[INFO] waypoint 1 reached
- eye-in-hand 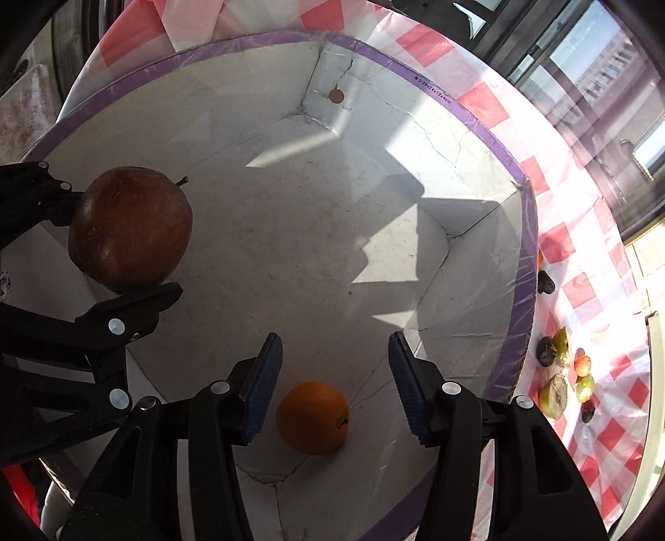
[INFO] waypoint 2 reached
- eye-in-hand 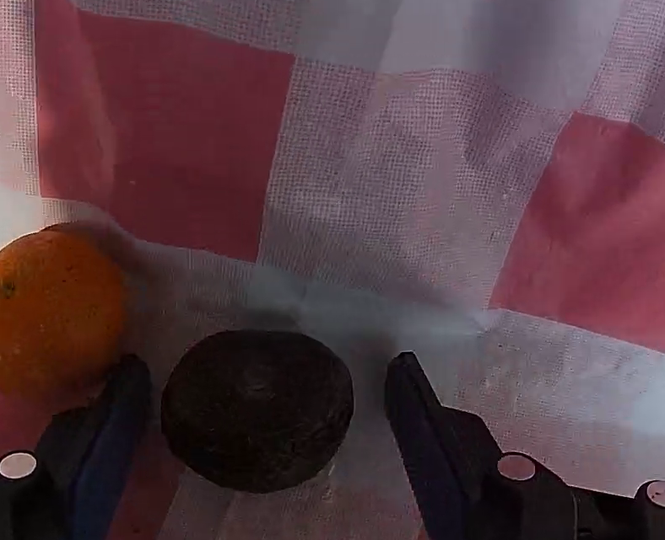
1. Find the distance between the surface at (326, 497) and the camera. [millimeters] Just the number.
115
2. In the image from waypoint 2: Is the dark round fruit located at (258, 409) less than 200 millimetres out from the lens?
Yes
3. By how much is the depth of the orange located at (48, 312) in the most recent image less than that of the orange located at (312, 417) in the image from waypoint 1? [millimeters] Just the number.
27
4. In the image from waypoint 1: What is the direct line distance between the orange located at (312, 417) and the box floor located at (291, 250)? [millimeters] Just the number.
125
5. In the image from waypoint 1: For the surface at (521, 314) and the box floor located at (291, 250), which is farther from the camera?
box floor located at (291, 250)
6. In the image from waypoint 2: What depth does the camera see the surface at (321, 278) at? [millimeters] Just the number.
115
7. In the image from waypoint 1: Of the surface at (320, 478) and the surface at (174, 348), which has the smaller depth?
surface at (320, 478)
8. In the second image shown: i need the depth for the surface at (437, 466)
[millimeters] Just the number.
88
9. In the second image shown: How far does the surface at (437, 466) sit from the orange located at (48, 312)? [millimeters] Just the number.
83
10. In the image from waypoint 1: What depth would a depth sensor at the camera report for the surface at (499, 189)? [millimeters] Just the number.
188
